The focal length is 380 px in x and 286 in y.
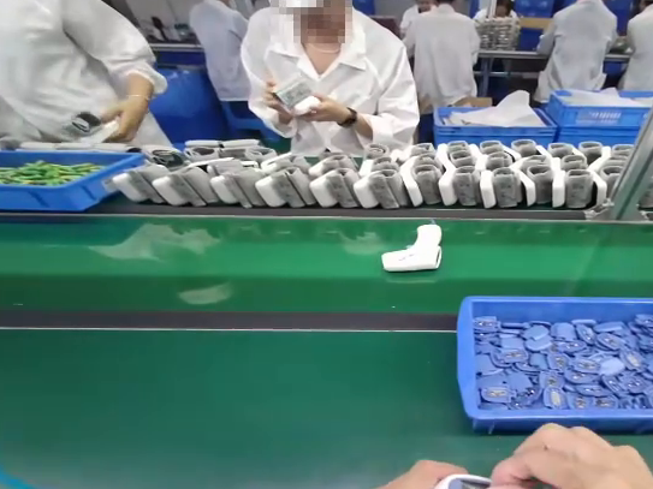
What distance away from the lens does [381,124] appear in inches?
46.19

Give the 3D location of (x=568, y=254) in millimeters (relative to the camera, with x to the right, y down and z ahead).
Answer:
(542, 14, 763)

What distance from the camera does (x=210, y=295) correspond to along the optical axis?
5.225ft

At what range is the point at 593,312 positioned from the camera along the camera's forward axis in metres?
0.365

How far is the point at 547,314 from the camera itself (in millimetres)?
380

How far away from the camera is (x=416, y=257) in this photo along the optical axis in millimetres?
549

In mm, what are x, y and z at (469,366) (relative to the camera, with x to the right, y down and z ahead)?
(121, 143, 299)

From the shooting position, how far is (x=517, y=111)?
177.7 centimetres

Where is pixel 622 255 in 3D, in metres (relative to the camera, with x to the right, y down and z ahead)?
(0.615, 0.011, 0.673)

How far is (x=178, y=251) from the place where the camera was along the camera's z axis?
1.548 m

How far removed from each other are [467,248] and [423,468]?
0.703 meters

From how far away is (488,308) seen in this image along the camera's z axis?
15.14 inches

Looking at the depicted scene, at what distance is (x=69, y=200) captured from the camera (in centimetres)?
89.2
